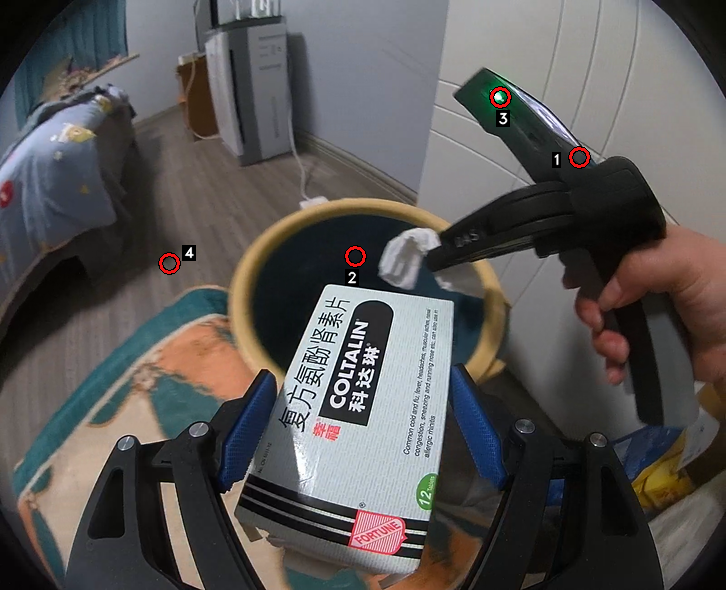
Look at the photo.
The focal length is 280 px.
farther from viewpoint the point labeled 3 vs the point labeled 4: the point labeled 4
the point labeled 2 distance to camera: 37.1 cm
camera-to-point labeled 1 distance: 8.1 cm
